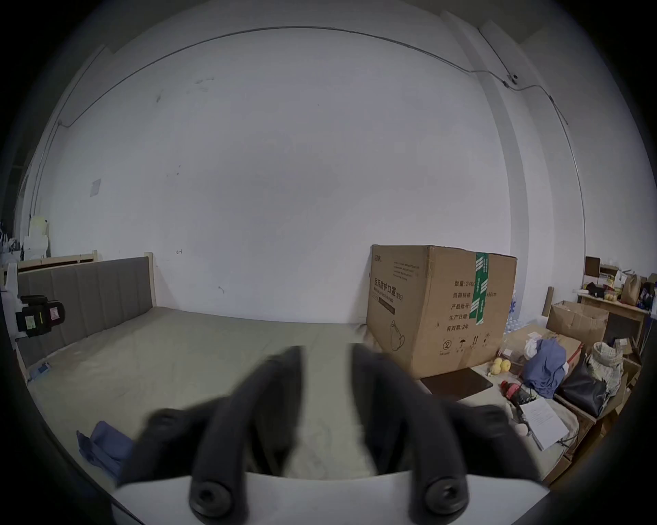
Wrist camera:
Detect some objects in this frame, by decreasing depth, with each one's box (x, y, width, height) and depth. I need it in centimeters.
- large cardboard box: [367, 245, 150, 133]; 57.7 cm
- dark brown flat board: [421, 368, 72, 33]; 51.9 cm

